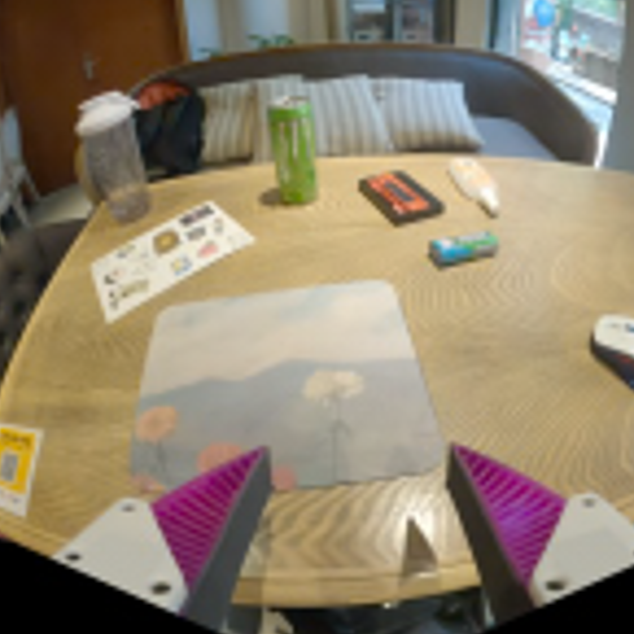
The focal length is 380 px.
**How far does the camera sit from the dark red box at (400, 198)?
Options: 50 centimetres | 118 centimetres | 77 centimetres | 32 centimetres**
50 centimetres

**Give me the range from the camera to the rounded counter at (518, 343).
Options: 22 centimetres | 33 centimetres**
33 centimetres

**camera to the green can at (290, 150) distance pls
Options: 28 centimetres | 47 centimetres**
47 centimetres

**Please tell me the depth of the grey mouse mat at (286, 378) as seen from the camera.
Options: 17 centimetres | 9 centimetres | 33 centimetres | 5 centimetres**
33 centimetres

